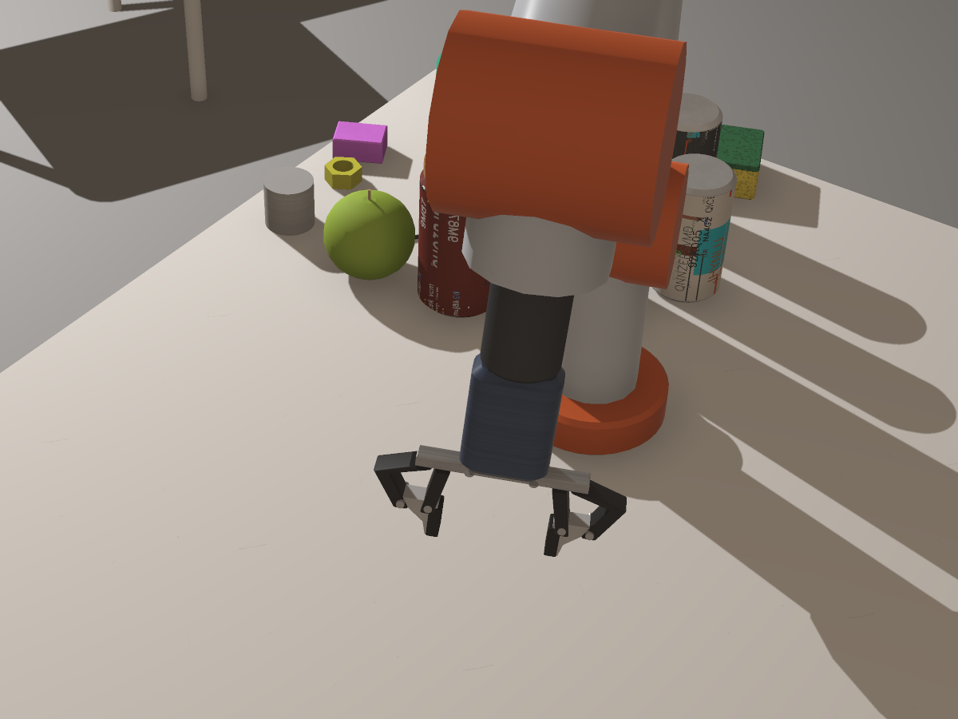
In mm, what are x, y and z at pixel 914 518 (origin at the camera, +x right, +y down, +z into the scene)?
(341, 124, 1293)

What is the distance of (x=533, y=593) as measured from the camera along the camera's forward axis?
121.4cm

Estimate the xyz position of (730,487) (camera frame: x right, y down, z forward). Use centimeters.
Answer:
(19.9, 10.2, 131.1)

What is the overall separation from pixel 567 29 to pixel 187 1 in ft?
7.088

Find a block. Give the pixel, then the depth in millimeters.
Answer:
(360, 141), 1644 millimeters

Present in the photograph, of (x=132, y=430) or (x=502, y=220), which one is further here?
(x=132, y=430)

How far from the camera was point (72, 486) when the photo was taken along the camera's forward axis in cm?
128.2

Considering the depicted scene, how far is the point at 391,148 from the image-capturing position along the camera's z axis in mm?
1682

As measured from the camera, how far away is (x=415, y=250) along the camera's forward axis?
5.069ft

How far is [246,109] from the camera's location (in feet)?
9.502

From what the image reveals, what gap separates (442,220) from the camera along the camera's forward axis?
1.400 metres

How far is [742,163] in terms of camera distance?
63.51 inches

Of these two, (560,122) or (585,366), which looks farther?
(585,366)

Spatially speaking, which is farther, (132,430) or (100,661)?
(132,430)

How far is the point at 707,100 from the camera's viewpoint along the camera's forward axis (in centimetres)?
154.1

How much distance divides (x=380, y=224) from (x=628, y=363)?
10.96 inches

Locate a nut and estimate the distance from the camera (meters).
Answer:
(342,172), 1.611 meters

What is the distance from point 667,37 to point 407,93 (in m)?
0.707

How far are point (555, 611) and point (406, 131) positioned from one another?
0.671 meters
